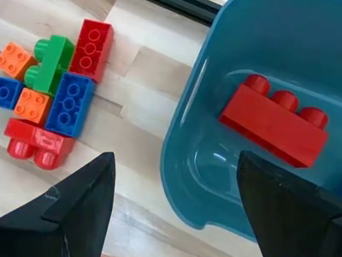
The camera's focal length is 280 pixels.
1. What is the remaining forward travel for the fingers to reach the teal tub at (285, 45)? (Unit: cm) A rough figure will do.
16cm
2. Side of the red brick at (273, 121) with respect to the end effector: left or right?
right
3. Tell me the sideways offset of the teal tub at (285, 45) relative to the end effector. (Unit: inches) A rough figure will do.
right: 4in
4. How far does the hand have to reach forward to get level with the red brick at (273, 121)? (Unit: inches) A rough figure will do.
6in
